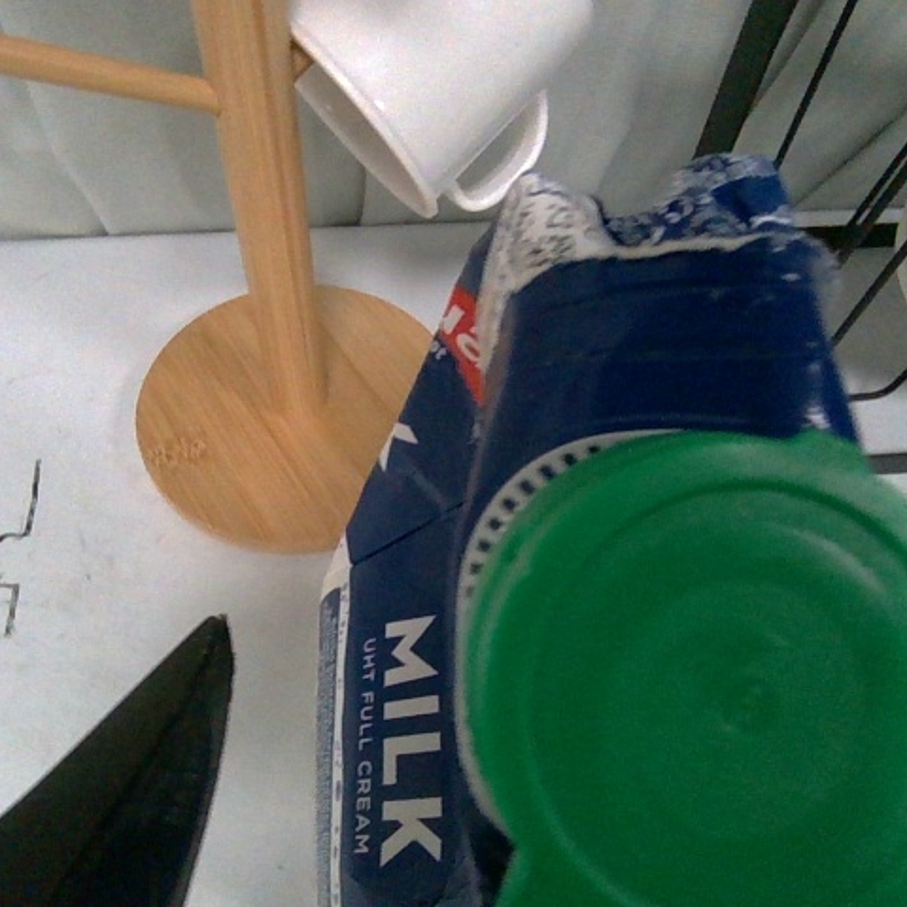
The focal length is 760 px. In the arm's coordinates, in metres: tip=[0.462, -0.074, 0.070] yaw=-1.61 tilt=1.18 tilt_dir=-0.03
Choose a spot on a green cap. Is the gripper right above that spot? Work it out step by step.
Green cap: pixel (720, 662)
Going straight down, the gripper lands at: (436, 623)
Gap right in the picture ≈ 0.013 m
Gap up in the picture ≈ -0.026 m
Picture right, in the arm's axes = (cos(yaw), sin(yaw)) = (cos(-1.61), sin(-1.61)) = (-0.039, -0.999)
Picture up, in the arm's axes = (-sin(yaw), cos(yaw)) = (0.999, -0.039)
Move = gap right · picture right + gap up · picture up = 0.013 · (-0.039, -0.999) + (-0.026) · (0.999, -0.039) = (-0.026, -0.012) m
New position = tip + move = (0.462, -0.074) + (-0.026, -0.012) = (0.436, -0.086) m
Distance to move = √((-0.026)² + (-0.012)²) = 0.029 m
Lined up (within 0.02 m)? 0.029 ≥ 0.02, so no
